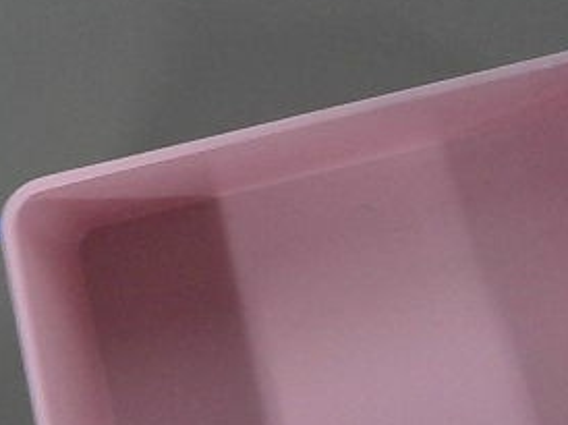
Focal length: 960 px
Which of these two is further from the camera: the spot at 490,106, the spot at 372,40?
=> the spot at 372,40
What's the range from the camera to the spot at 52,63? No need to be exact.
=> roughly 40 cm
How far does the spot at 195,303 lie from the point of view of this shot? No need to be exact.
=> roughly 40 cm
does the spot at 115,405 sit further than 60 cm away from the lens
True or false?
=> false
